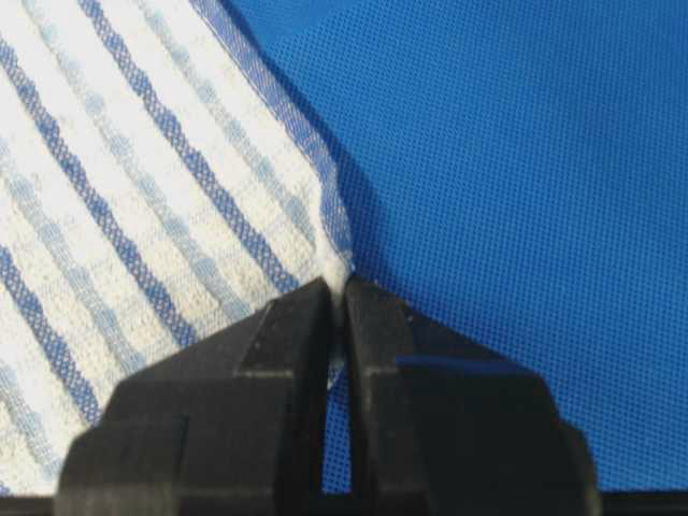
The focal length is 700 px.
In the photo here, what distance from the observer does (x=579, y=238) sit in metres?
0.177

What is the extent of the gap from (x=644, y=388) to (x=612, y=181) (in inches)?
2.09

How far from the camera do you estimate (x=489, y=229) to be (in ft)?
0.582

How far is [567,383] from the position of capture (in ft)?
0.549

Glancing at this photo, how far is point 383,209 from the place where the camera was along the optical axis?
17.8 centimetres

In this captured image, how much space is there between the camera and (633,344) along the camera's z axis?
170mm

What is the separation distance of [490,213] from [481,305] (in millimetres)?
24

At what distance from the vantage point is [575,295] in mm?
173

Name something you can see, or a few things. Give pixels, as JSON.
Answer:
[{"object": "towel", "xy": [140, 204]}]

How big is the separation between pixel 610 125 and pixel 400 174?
0.189ft

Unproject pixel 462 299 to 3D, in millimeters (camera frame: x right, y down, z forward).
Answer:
(30, 8, 173)

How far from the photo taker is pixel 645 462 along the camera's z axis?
0.162 m

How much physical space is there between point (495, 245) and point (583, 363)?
3.6 centimetres

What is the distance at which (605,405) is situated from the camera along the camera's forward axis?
0.544ft

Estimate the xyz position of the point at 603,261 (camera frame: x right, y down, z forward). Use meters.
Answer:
(0.066, -0.002, 0.175)
